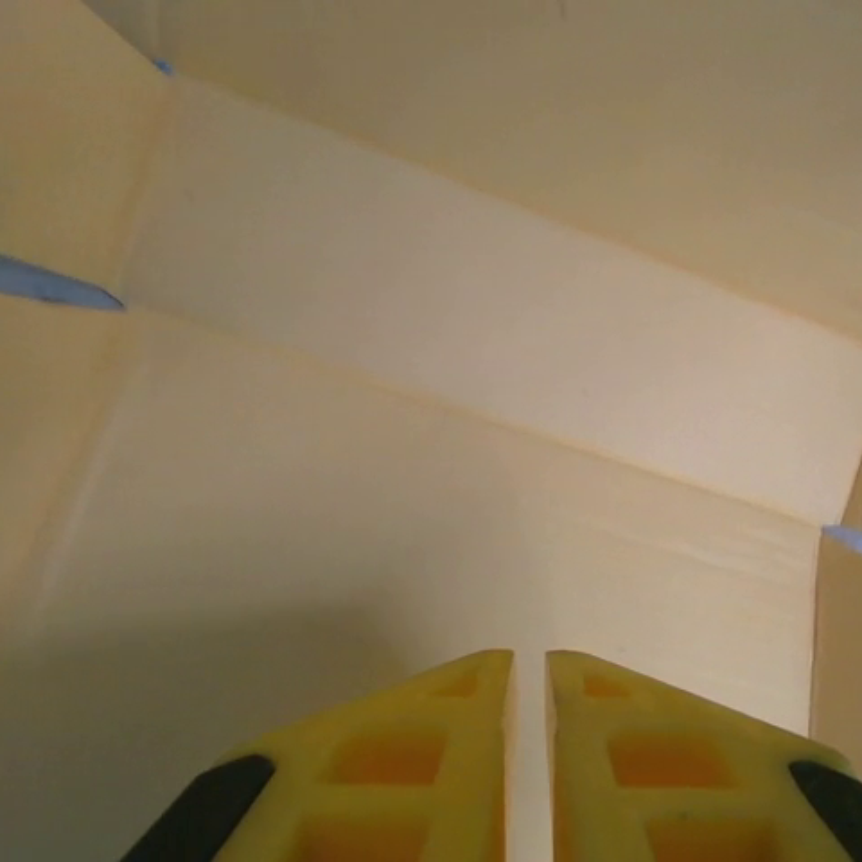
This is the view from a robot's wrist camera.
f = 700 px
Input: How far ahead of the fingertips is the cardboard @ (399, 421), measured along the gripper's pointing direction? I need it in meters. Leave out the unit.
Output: 0.044
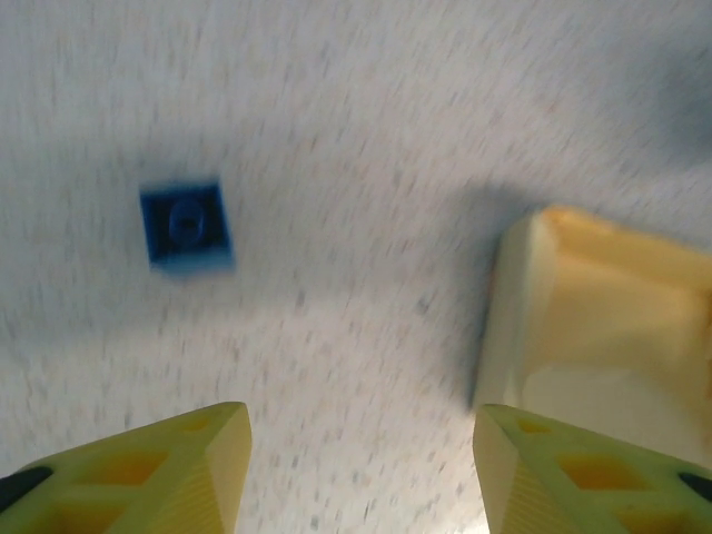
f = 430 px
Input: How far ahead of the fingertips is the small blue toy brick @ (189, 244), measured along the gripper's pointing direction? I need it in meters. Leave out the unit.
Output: 0.091
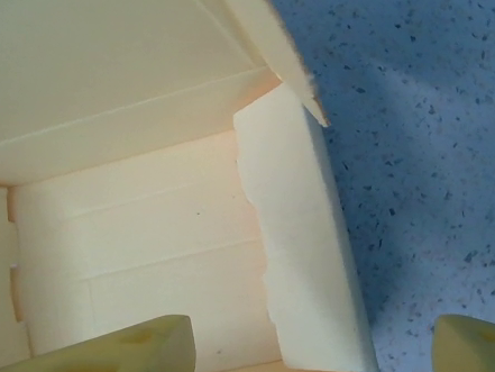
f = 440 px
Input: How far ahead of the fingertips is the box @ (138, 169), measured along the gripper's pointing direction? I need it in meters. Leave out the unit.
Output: 0.108
